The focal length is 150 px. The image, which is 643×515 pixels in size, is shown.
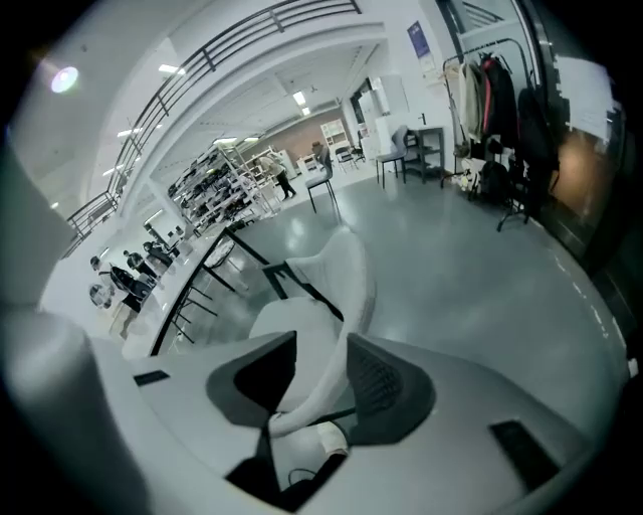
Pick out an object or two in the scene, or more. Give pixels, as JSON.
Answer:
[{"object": "backrest", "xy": [346, 271]}]

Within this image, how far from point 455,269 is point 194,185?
420.2 cm

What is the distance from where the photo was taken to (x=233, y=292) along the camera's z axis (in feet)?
4.93

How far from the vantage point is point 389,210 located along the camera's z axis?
155.8 cm

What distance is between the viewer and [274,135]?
4.31 meters

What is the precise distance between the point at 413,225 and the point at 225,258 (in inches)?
69.24

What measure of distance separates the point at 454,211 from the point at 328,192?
2.04m

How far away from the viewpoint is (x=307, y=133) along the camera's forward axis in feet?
13.82

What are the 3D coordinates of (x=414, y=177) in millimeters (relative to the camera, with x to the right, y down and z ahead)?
(1375, -1209, 1934)

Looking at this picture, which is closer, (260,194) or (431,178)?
(431,178)

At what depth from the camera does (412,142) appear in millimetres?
1734

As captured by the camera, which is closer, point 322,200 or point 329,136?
point 322,200

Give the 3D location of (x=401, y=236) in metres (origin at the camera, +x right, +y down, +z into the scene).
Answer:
(0.678, -0.178, 1.229)

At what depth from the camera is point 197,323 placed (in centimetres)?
135.2

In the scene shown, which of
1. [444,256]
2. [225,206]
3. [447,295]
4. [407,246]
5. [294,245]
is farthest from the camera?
[225,206]

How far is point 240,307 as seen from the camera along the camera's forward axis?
4.279 feet

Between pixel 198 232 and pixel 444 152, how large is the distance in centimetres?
459.5

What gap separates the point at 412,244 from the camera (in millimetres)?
1124
